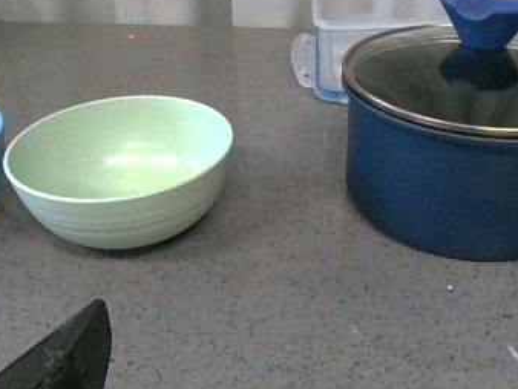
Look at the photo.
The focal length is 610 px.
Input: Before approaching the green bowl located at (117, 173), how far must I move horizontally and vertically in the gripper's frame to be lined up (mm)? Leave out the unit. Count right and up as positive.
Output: -133, -135
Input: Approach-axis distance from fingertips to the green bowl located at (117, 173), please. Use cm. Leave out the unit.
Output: 28.7
